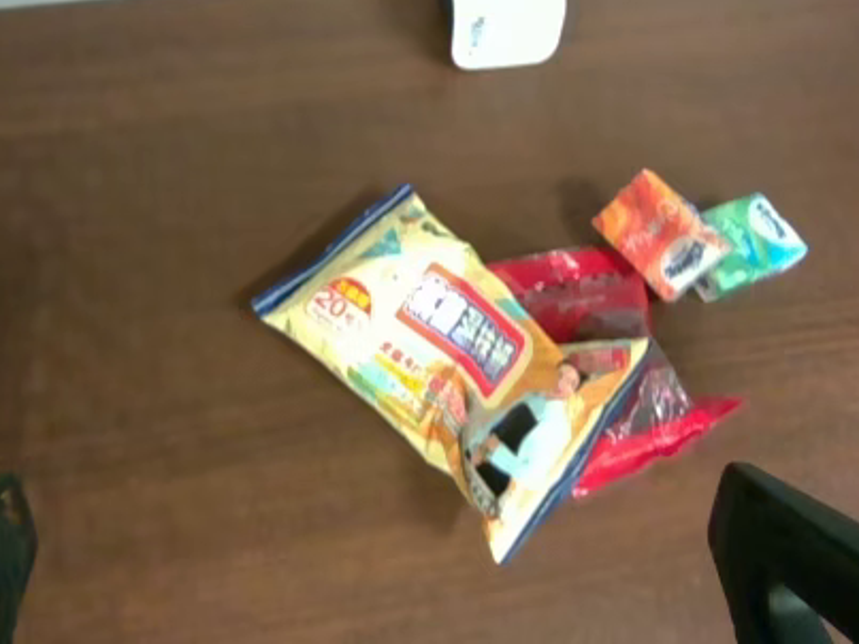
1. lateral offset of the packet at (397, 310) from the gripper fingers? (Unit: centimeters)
1.2 centimeters to the right
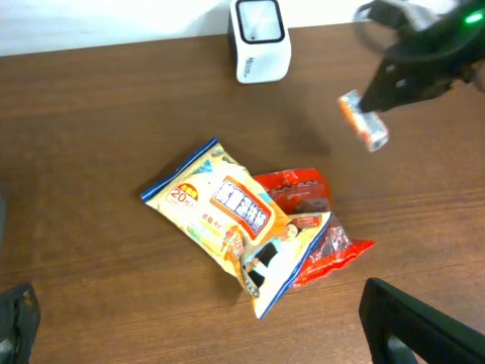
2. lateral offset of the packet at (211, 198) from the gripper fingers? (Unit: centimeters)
1.2 centimeters to the right
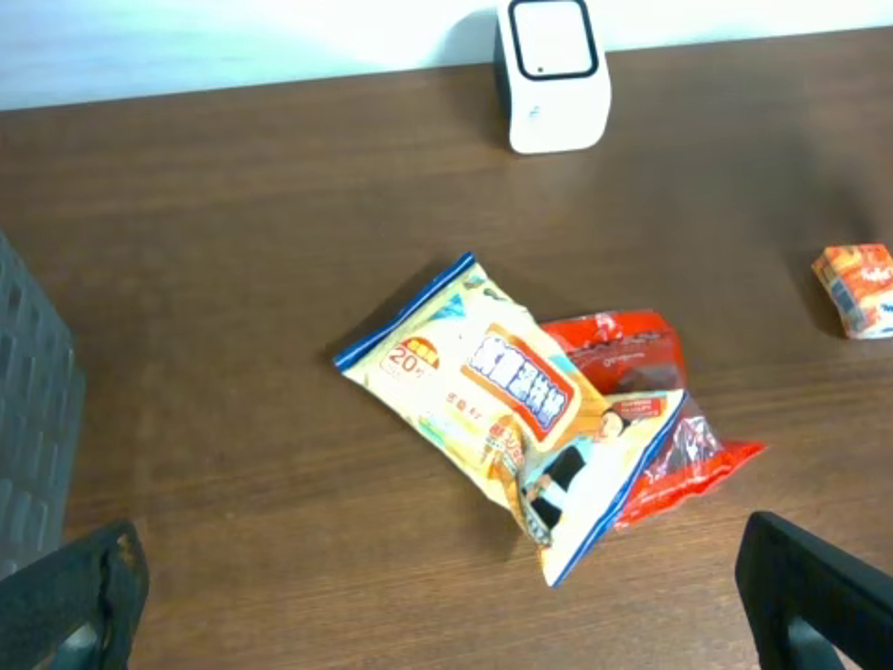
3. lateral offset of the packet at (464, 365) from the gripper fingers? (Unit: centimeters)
1.2 centimeters to the right
